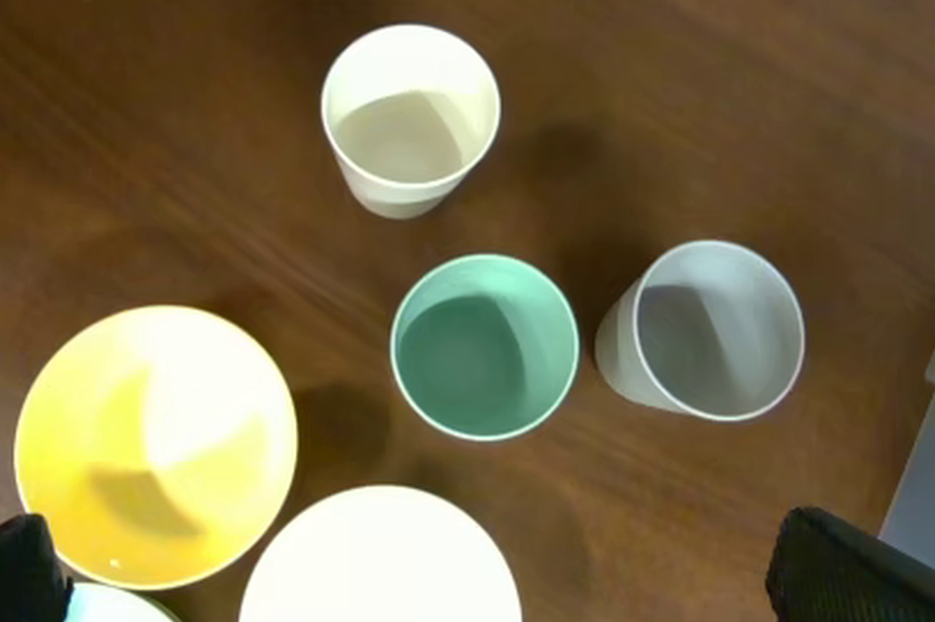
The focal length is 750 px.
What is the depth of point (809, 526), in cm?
8.8
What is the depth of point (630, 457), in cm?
38.7
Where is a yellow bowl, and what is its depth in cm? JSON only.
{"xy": [155, 437], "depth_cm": 36.6}
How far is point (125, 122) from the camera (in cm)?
40.0
